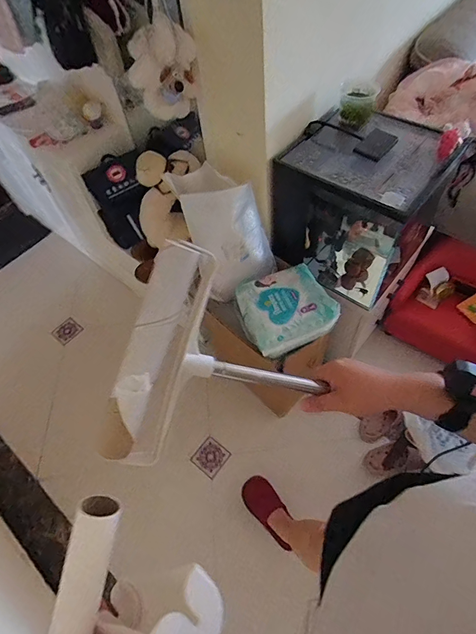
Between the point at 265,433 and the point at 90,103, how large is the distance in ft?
4.761

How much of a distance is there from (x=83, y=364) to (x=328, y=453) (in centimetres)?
119.0

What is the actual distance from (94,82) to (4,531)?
1.592m

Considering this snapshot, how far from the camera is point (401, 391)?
42.2 centimetres

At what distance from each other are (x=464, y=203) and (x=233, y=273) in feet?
3.149

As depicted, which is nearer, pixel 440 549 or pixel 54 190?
pixel 440 549

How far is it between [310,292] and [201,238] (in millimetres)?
381

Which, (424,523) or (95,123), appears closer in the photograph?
(424,523)

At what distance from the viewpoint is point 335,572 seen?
0.454 metres

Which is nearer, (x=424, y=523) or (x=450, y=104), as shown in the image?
(x=424, y=523)

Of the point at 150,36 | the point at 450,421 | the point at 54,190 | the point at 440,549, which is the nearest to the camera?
the point at 440,549

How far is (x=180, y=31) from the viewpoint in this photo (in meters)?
0.831

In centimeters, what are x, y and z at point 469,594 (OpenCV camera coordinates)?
(15.6, 18.6, 24.6)

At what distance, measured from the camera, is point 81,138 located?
4.548ft

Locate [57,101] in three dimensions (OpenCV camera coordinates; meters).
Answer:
(-0.657, -0.791, 1.324)

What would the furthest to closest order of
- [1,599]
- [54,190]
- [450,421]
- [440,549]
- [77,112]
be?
1. [54,190]
2. [77,112]
3. [1,599]
4. [450,421]
5. [440,549]

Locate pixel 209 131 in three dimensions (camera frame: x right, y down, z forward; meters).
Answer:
(-0.083, -0.560, 1.077)

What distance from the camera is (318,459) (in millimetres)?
1460

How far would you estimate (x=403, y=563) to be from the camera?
0.975 ft

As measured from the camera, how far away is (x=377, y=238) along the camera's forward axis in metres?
1.198

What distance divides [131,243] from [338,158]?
844 mm

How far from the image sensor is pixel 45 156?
142.8 centimetres

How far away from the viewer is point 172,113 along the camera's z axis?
3.340 ft
